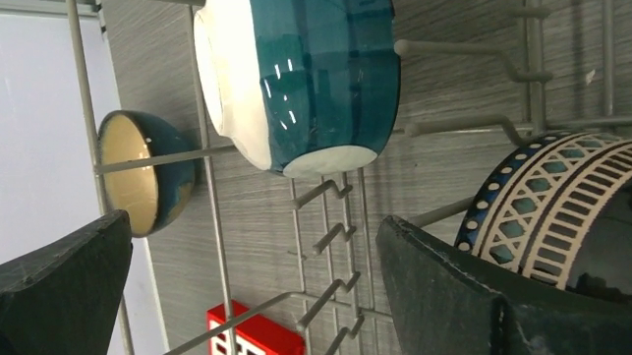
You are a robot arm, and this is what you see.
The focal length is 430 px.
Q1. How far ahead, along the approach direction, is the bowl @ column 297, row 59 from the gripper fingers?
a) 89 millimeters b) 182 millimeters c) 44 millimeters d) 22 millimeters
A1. c

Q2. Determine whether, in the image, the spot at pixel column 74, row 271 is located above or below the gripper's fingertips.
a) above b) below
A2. b

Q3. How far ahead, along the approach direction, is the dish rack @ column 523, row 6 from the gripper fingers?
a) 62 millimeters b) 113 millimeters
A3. b

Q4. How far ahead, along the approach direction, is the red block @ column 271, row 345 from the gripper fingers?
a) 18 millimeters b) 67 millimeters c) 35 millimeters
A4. c

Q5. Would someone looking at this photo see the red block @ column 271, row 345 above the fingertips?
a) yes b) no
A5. b

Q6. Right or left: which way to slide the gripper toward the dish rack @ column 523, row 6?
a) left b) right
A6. b

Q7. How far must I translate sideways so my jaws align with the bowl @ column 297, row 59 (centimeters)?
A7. 1.6 centimeters right.

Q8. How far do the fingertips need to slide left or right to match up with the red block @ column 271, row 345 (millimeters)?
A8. 11 millimeters right.

